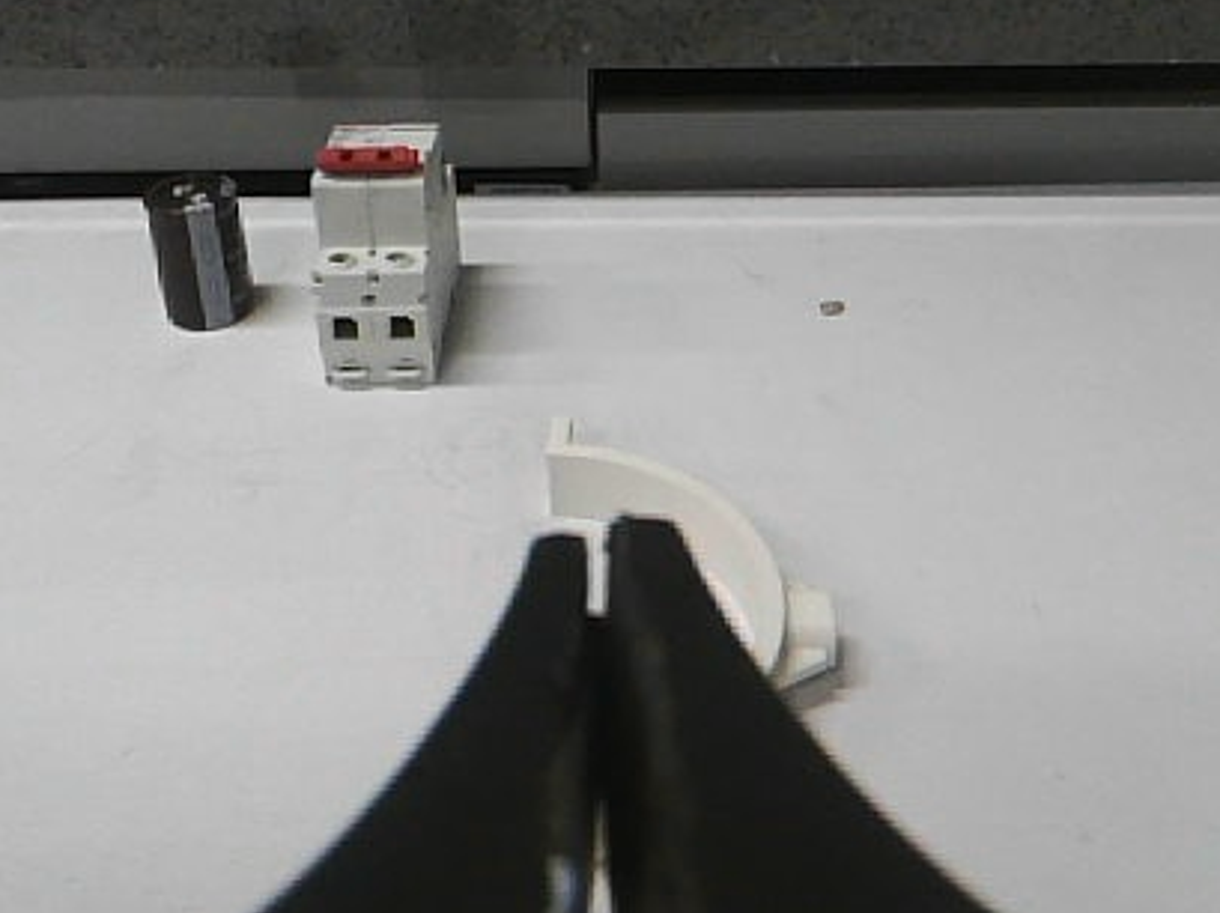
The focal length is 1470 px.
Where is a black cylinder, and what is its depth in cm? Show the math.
Position in the image: (198, 231)
Edge pixels: (187, 174), (212, 330)
Size in pixels = sqrt((212 - 187)**2 + (330 - 174)**2) = 158 px
True size ~ 5.3 cm
Distance from the camera = focal length * true size / size in pixels = 1470 * 5.3 / 158 = 49.3 cm
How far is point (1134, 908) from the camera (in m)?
0.295
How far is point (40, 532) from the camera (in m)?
0.409
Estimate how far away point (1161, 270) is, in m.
0.519
